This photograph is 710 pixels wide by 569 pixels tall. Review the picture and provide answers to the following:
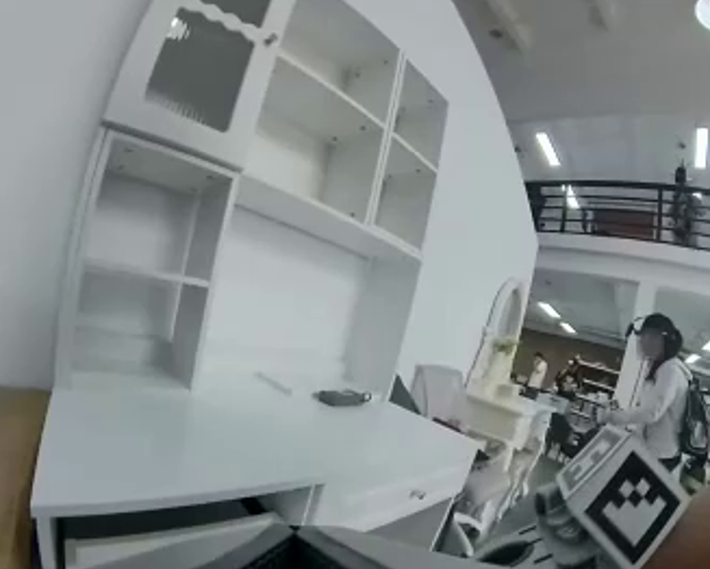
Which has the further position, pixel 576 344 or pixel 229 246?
pixel 576 344

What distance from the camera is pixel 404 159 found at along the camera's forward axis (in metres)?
1.153

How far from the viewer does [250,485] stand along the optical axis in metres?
0.353

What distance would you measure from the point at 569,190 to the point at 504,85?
1897 millimetres

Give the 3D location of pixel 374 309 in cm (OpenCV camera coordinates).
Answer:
(7.5, 9.3, 126.1)

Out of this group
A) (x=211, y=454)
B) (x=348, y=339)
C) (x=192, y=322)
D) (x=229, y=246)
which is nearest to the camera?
(x=211, y=454)

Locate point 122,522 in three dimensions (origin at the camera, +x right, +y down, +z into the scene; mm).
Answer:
(-341, 346, 324)

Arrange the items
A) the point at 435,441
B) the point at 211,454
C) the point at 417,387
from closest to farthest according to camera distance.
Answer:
the point at 211,454
the point at 435,441
the point at 417,387

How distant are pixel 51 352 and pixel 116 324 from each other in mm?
182

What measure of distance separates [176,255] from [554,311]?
6570mm

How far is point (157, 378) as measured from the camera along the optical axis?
2.133ft

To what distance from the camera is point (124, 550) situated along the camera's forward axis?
271 mm

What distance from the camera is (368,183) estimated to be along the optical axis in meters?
1.000

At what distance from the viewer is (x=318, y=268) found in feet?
3.828

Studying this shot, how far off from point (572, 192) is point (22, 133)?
19.150ft

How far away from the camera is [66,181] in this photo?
0.606 metres

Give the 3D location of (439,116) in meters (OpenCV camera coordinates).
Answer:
(0.330, -0.644, 1.248)

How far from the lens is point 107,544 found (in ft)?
0.859

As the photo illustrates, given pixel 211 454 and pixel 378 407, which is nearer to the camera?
pixel 211 454

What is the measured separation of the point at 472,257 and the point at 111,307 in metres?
1.800

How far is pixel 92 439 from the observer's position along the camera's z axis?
326 mm

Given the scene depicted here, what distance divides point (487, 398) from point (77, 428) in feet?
6.669

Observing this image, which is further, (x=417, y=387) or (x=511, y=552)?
(x=417, y=387)
